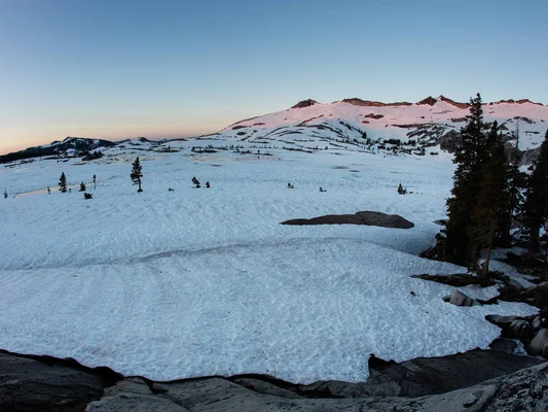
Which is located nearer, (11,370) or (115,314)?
(11,370)

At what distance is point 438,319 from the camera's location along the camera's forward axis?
782 inches

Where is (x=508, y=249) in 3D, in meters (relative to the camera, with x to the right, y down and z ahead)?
(26.41, 4.95, 36.77)

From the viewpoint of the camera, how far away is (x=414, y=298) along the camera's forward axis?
2283 cm

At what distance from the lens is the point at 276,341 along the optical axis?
1702 cm

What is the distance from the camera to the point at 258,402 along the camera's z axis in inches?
422

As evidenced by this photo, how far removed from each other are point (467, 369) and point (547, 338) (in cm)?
543

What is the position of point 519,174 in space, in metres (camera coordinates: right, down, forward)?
(25.91, -3.28, 34.41)

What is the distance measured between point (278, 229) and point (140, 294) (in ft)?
58.4

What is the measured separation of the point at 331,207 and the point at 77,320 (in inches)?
1373

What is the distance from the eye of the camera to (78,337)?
16446mm

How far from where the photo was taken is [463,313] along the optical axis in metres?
20.8

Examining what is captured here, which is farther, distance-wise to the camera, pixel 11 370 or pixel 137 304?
pixel 137 304

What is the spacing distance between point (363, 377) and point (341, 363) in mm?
1201

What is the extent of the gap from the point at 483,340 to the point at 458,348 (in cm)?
213

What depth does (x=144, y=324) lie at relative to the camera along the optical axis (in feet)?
60.1

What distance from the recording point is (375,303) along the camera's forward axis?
21640mm

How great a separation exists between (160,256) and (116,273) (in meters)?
4.42

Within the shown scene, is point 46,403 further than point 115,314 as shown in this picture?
No

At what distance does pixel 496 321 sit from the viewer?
1994cm

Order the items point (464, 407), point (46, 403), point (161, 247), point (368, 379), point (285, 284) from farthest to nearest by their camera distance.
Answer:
point (161, 247) → point (285, 284) → point (368, 379) → point (46, 403) → point (464, 407)

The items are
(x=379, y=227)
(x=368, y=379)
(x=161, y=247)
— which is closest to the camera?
(x=368, y=379)

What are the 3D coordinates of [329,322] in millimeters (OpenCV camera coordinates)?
(3221, 6783, 19038)
